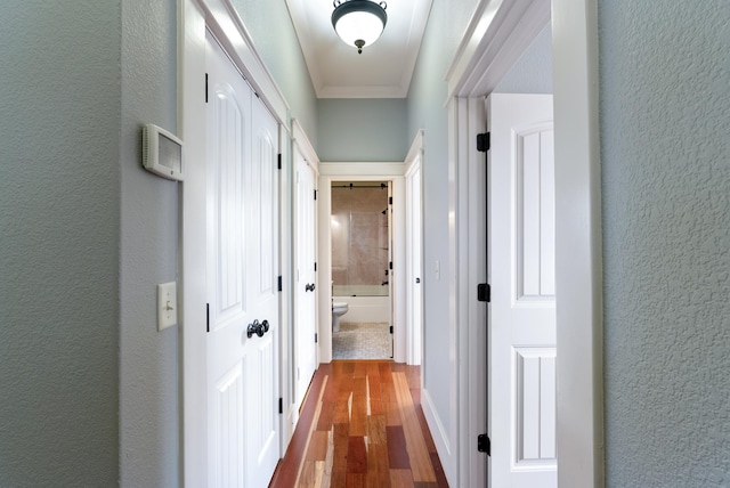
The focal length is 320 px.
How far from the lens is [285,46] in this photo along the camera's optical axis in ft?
6.70

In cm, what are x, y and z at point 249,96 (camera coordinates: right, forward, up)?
(-52, 144, 66)

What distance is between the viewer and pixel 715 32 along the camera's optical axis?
0.41 meters

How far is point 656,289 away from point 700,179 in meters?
0.17

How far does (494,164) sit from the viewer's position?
141 cm

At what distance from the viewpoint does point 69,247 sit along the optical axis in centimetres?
65

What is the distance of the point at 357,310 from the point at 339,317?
0.51 meters

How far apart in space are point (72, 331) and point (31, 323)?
3.4 inches

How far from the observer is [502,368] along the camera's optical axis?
141 cm

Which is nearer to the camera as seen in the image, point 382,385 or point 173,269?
point 173,269

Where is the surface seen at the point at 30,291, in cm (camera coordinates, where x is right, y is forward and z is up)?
(-68, 65, -10)

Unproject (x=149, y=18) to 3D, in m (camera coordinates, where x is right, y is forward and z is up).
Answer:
(-0.50, 0.75, 0.53)

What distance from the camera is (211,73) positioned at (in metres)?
1.09

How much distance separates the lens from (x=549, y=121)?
4.61 ft

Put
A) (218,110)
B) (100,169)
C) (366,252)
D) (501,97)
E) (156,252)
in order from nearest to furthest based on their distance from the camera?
(100,169) < (156,252) < (218,110) < (501,97) < (366,252)

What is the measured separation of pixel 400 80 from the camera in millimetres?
3117

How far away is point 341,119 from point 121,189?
289cm

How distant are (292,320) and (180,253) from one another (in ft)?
4.57

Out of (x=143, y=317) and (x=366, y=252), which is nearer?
(x=143, y=317)

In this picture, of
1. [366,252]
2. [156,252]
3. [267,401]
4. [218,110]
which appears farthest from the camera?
[366,252]

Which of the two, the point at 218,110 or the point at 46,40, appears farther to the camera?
the point at 218,110

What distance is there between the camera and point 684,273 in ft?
1.47

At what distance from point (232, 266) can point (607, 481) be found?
1.25m
